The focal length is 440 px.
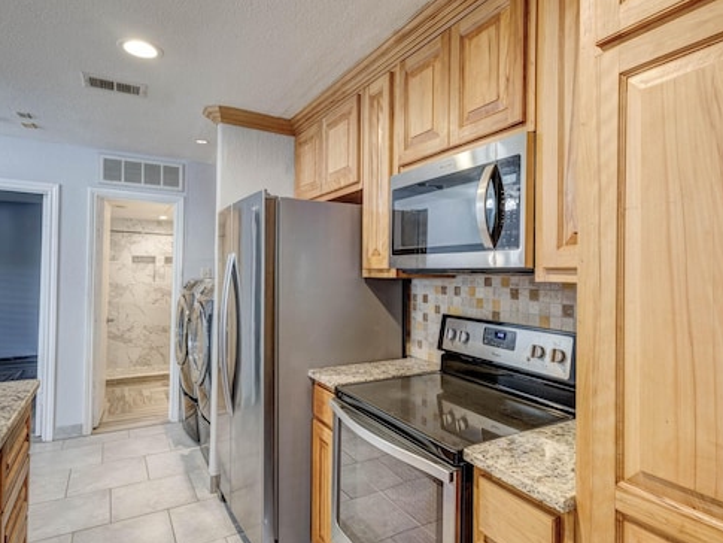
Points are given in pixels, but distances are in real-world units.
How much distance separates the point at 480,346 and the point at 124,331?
18.5 feet

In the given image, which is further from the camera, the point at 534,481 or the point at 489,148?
the point at 489,148

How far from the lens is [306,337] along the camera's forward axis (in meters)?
2.07

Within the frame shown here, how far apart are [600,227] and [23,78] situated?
9.53 feet

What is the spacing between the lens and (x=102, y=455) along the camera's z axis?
11.1 feet

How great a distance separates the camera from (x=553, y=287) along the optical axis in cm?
161

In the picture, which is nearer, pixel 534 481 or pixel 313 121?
pixel 534 481

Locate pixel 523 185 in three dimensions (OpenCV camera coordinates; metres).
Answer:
(0.48, -0.25, 1.30)

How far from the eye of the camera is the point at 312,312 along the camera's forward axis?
208 centimetres

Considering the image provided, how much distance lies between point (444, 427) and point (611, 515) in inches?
22.1

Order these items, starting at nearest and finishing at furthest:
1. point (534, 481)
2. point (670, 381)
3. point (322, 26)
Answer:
point (670, 381) < point (534, 481) < point (322, 26)

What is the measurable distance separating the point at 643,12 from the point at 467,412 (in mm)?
1193

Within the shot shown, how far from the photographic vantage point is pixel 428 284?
88.8 inches

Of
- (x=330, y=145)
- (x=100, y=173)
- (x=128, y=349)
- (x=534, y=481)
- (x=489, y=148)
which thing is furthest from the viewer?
(x=128, y=349)

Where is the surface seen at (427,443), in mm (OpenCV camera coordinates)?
(194, 503, 1292)

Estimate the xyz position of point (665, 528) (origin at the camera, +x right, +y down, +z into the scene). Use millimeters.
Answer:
(522, 440, 741)

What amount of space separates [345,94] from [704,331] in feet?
6.60

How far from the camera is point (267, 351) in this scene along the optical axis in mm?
1997

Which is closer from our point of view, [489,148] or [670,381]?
[670,381]

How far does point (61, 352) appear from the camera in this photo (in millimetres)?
3715

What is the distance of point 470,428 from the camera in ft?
4.39

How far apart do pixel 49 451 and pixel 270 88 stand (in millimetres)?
3182

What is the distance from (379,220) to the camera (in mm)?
2029
